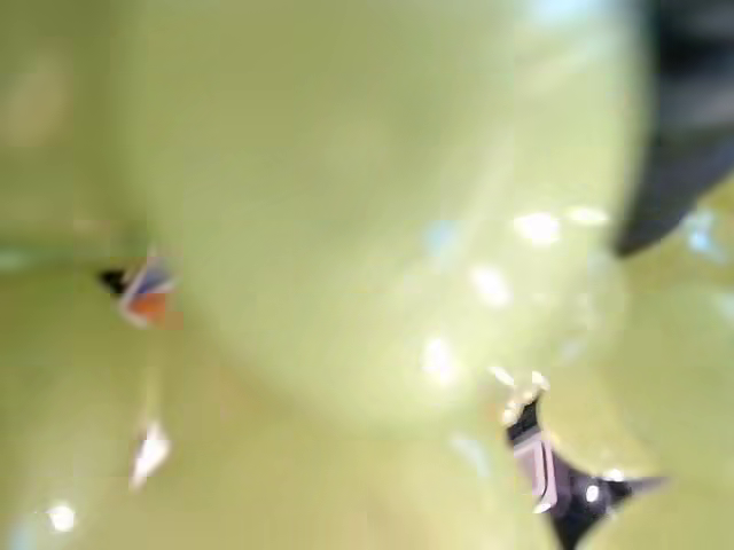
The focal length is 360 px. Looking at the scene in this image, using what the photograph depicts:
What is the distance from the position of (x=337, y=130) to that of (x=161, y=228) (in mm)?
30

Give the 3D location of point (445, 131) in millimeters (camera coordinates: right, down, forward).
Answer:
(10, -23, 49)

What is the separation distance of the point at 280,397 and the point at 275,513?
1.8cm

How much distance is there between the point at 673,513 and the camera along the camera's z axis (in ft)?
0.174

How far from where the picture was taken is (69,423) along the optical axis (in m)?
0.067

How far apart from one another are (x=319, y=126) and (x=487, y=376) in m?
0.046

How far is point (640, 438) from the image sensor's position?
0.169 ft

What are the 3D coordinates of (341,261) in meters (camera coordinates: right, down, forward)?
(-0.005, -0.005, 0.054)

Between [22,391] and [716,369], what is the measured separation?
0.108 metres

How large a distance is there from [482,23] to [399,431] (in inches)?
2.28

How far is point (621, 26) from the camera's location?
1.89 inches

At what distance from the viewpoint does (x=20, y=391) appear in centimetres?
3.8

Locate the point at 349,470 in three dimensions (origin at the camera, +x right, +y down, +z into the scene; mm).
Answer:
(-4, 28, 57)

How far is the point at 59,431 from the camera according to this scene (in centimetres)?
6.6

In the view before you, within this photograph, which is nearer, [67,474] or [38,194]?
[38,194]

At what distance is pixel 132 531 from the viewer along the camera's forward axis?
66mm

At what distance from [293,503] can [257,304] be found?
3.2 cm

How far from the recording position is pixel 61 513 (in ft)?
0.198

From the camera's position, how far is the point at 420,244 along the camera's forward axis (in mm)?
54
